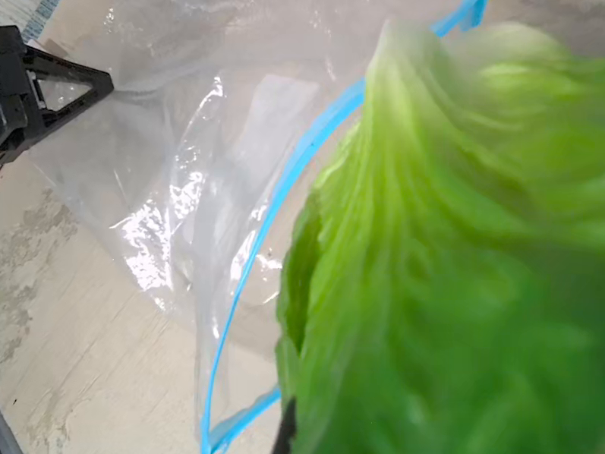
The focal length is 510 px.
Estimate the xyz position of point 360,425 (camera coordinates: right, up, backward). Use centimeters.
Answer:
(0.9, -2.6, -7.9)

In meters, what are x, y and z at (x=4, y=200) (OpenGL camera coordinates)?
(-0.308, 0.029, -0.544)

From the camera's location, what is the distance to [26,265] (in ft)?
1.589

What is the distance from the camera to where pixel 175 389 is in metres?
0.345

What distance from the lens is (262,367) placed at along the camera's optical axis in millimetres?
309

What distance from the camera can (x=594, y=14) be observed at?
0.249 m

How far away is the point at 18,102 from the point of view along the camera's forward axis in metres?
0.329

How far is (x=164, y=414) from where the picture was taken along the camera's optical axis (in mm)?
344

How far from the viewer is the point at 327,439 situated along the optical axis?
0.079m

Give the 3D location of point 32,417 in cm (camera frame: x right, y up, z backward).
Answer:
(-20.2, -12.9, -41.7)

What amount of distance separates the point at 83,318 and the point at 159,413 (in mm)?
114

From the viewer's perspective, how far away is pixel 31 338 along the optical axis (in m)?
0.448

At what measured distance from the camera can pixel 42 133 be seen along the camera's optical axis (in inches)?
14.11
